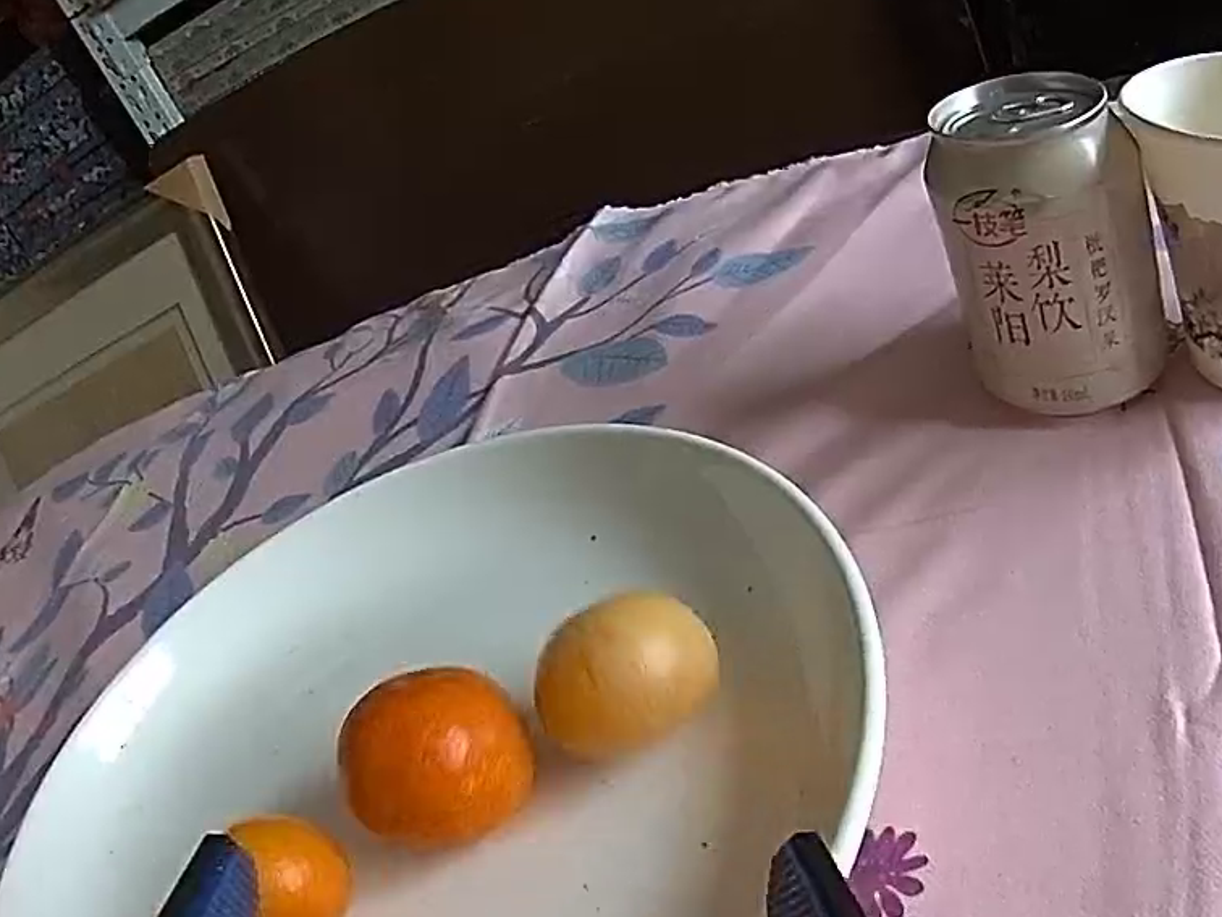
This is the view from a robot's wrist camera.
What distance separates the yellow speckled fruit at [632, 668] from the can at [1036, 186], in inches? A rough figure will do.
6 inches
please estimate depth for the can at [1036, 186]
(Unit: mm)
216 millimetres
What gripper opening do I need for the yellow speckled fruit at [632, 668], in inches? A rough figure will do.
2 inches
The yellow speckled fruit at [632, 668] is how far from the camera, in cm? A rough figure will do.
23 centimetres
